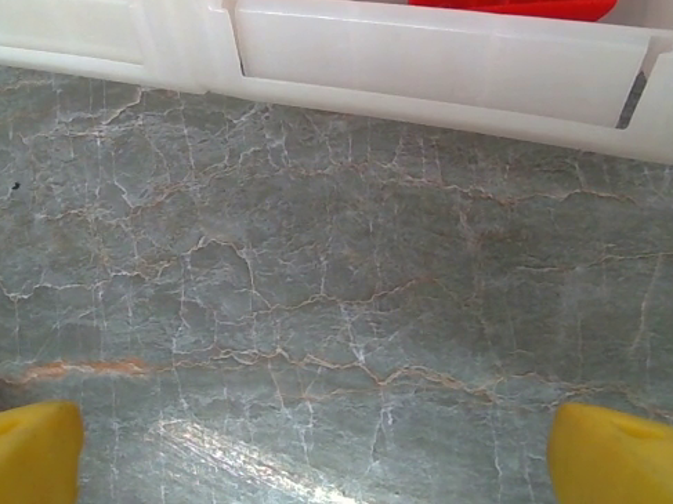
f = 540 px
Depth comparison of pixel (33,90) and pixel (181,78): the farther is pixel (33,90).
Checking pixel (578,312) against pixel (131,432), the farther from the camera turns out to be pixel (131,432).
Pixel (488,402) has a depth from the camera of 0.153 m.
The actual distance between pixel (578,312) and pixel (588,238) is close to 0.020 m.
